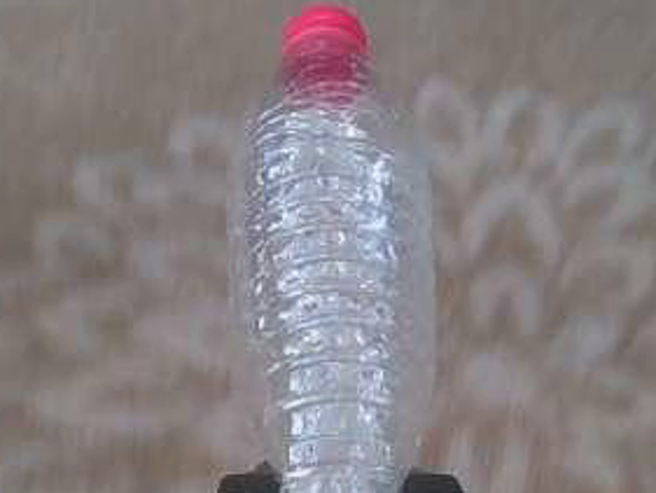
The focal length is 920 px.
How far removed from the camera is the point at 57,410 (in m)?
0.365

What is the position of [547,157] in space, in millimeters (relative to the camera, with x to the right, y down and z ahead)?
(121, -49, 514)

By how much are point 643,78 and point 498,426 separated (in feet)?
1.021

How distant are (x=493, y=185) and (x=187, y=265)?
0.558 ft

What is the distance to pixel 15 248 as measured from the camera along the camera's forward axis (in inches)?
17.54

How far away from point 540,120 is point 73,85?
286mm

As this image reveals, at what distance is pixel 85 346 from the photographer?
39.6 cm

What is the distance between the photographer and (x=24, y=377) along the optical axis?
0.379 m

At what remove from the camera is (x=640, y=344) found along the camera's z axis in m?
0.400

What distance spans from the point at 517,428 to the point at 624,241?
14.0cm

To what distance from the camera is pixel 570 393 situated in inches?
14.80

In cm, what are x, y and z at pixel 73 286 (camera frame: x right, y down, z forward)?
(-12.0, 1.9, 42.6)

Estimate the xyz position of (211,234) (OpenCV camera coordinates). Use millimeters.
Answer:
(-59, -6, 460)

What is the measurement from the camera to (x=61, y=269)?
435mm

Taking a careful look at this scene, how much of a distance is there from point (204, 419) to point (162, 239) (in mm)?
122

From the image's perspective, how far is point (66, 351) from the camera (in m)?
0.393

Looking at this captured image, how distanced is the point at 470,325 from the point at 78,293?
0.181 metres

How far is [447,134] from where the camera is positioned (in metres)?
0.534
